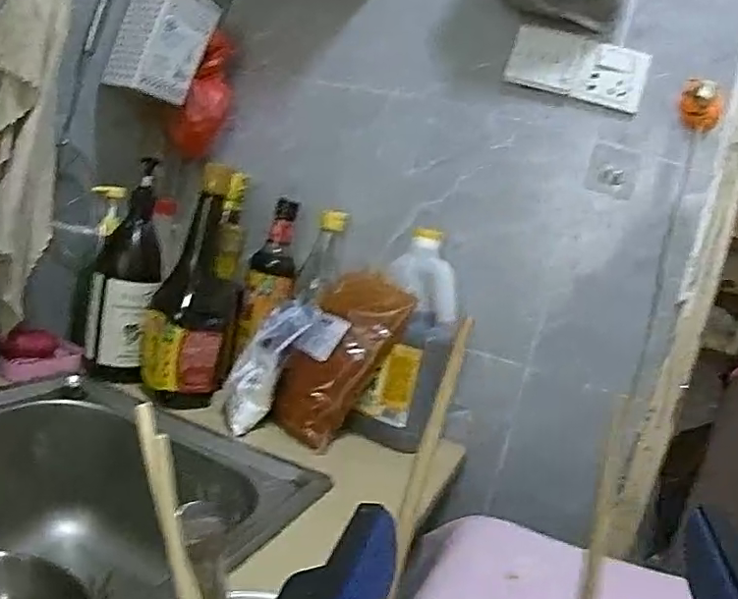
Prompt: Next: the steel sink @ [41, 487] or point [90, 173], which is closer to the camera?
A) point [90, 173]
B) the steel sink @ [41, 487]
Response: B) the steel sink @ [41, 487]

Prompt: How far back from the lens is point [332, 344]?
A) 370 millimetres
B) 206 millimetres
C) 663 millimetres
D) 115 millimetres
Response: C) 663 millimetres

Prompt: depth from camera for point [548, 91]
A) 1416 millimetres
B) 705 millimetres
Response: B) 705 millimetres

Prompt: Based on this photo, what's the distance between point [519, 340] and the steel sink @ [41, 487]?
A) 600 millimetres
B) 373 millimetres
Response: A) 600 millimetres

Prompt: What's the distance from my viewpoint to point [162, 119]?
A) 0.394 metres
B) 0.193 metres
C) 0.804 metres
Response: C) 0.804 metres

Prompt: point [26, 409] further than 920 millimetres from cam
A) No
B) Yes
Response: A) No

